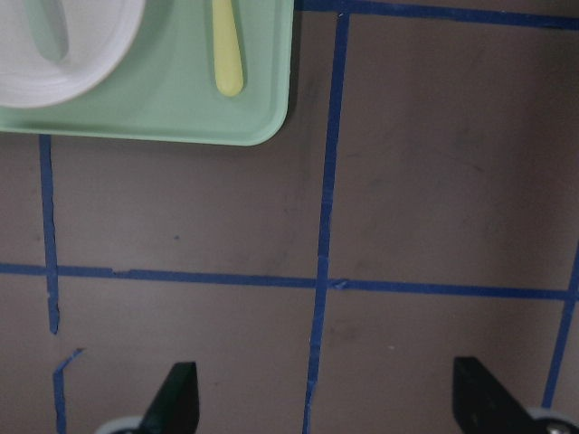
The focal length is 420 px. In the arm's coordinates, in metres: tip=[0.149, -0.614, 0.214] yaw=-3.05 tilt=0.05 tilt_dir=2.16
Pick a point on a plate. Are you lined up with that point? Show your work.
Plate: at (103, 27)
Where the gripper would land: (300, 247)
Offset right in the image ~ -0.151 m
Offset up in the image ~ 0.185 m
Image right, in the arm's axes = (cos(yaw), sin(yaw)) = (cos(-3.05), sin(-3.05)) = (-0.996, -0.091)
Image up, in the arm's axes = (-sin(yaw), cos(yaw)) = (0.091, -0.996)
Move = offset right * image right + offset up * image up = -0.151 * (-0.996, -0.091) + 0.185 * (0.091, -0.996) = (0.167, -0.171) m
Goal = tip + move = (0.149, -0.614) + (0.167, -0.171) = (0.316, -0.785) m
Length of the move = sqrt(0.167**2 + (-0.171)**2) = 0.239 m
Lined up (within 0.02 m)? 0.239 >= 0.02, so no
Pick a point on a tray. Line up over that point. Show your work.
Tray: at (161, 95)
Where the gripper would land: (300, 247)
Offset right in the image ~ -0.111 m
Offset up in the image ~ 0.133 m
Image right, in the arm's axes = (cos(yaw), sin(yaw)) = (cos(-3.05), sin(-3.05)) = (-0.996, -0.091)
Image up, in the arm's axes = (-sin(yaw), cos(yaw)) = (0.091, -0.996)
Move = offset right * image right + offset up * image up = -0.111 * (-0.996, -0.091) + 0.133 * (0.091, -0.996) = (0.123, -0.122) m
Goal = tip + move = (0.149, -0.614) + (0.123, -0.122) = (0.272, -0.736) m
Length of the move = sqrt(0.123**2 + (-0.122)**2) = 0.173 m
Already lined up (within 0.02 m)? 0.173 >= 0.02, so no
